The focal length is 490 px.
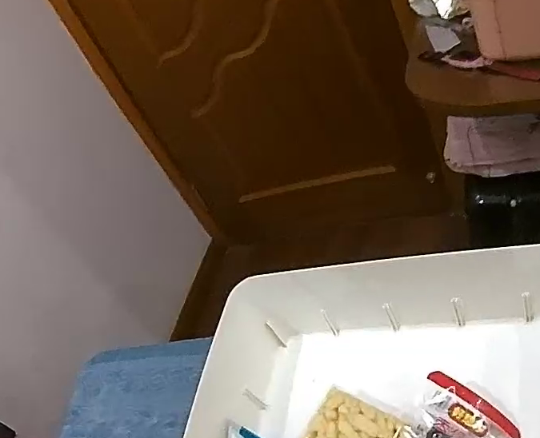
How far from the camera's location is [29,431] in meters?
1.004

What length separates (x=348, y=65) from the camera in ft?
4.067

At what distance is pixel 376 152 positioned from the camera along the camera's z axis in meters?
1.411

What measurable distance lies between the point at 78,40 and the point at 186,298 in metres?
0.924

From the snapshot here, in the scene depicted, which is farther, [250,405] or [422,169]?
[422,169]

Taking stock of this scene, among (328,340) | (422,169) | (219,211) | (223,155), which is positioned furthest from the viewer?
(219,211)

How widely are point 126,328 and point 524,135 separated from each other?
114.9cm

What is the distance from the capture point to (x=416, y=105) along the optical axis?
1.266 metres

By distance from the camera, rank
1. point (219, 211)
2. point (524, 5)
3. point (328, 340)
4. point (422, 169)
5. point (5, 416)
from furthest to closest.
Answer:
point (219, 211) > point (422, 169) > point (5, 416) > point (524, 5) > point (328, 340)

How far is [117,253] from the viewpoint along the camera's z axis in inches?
54.99

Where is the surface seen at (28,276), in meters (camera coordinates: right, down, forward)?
(-0.608, 0.101, 1.116)

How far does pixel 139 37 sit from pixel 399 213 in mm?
972

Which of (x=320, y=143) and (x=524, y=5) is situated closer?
(x=524, y=5)

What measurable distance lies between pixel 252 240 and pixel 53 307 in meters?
0.815

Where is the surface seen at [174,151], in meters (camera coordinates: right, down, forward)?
(-0.321, -0.232, 1.602)

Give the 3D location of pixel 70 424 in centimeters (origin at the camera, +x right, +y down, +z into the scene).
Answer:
(-26.9, 23.9, 55.4)

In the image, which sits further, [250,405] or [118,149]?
[118,149]

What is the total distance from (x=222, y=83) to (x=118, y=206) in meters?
0.460

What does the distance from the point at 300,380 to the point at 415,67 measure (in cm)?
53.1

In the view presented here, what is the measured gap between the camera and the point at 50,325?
3.750ft

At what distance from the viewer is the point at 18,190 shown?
3.702 feet

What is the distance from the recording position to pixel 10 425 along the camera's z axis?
966 millimetres

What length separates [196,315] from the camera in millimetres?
1631
